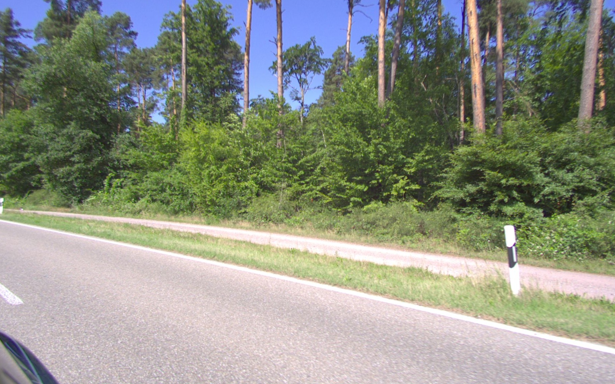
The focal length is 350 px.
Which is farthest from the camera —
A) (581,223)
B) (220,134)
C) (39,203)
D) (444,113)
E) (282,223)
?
(39,203)

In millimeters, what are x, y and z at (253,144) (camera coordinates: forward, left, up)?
(22403, 3404, 2945)

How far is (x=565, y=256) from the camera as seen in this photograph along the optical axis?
31.4 feet

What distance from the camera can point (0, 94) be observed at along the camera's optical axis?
54905mm

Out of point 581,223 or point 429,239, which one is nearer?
point 581,223

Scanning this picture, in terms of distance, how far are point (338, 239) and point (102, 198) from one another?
24.5 m

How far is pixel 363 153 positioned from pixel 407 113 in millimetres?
4071

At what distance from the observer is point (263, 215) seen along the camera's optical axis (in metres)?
18.0

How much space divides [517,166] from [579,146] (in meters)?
2.63

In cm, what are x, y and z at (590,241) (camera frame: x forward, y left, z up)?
(956, -764, -130)

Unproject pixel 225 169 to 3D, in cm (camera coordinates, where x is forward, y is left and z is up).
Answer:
(2003, 462, 121)

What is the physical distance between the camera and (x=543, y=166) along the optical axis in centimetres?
1175

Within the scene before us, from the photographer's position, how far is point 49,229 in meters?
13.6

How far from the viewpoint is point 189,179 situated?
2340 centimetres

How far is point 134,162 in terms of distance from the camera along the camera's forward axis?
91.3ft

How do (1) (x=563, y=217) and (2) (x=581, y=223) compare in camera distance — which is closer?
(2) (x=581, y=223)

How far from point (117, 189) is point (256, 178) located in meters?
14.2

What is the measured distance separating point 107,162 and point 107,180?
2352 millimetres

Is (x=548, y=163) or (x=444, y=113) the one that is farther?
(x=444, y=113)

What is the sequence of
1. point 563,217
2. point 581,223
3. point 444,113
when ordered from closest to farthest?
point 581,223, point 563,217, point 444,113

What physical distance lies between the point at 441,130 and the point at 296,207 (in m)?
9.55

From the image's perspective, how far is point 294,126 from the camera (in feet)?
72.0

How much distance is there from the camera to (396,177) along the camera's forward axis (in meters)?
16.6
